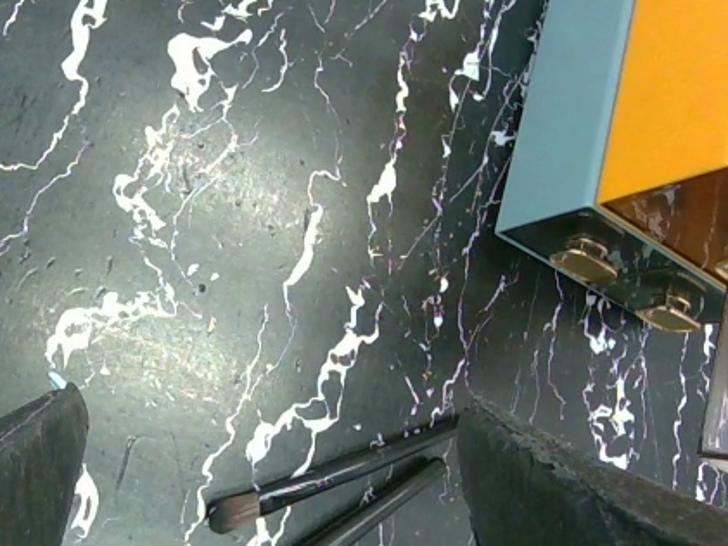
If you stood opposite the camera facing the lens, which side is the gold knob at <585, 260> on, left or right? left
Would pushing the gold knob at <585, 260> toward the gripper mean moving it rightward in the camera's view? no
